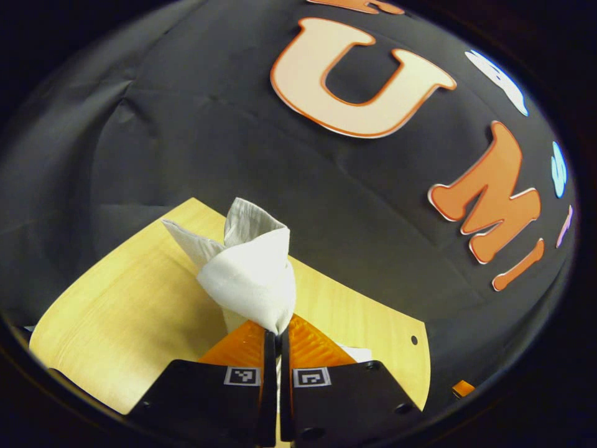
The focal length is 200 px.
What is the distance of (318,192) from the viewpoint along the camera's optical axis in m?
0.468

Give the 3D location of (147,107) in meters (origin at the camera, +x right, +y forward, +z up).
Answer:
(-0.356, 0.296, 0.332)

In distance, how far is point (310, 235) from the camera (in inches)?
22.04

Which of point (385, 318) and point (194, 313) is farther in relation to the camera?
point (385, 318)

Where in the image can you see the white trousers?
(252, 274)

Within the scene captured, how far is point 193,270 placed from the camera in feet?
1.324

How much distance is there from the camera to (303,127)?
1.205 feet

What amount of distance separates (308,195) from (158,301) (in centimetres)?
43.4

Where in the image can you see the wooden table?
(129, 323)

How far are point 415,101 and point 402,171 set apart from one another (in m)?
0.183

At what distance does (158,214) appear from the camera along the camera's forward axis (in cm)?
53.8

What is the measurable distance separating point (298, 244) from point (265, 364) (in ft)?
1.706

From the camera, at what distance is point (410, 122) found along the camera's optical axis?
312 millimetres

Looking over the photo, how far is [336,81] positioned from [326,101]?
55mm

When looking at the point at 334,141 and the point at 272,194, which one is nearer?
the point at 334,141

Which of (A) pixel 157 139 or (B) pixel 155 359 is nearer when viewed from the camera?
(B) pixel 155 359

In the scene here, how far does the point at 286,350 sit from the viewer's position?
0.280ft

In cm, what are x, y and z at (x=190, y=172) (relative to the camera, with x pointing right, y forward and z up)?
(-30.0, 48.4, 16.9)

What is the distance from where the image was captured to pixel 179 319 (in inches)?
11.53
